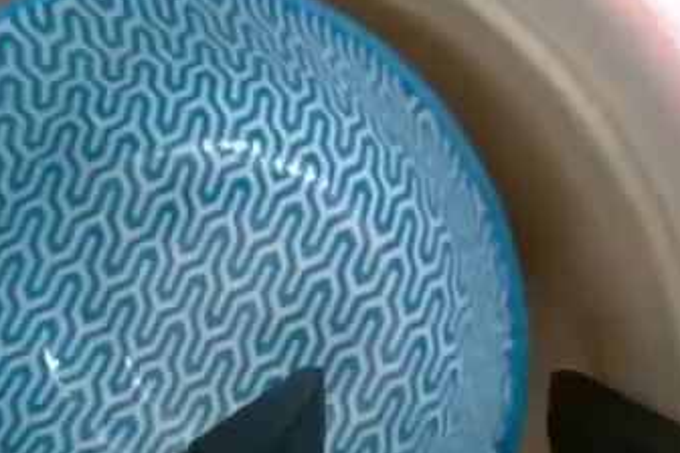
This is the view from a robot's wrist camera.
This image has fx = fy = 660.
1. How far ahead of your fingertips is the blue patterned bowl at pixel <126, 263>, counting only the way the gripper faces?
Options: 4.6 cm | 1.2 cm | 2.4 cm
1.2 cm
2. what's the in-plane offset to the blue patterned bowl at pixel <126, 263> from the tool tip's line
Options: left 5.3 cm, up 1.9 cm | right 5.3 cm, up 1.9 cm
left 5.3 cm, up 1.9 cm
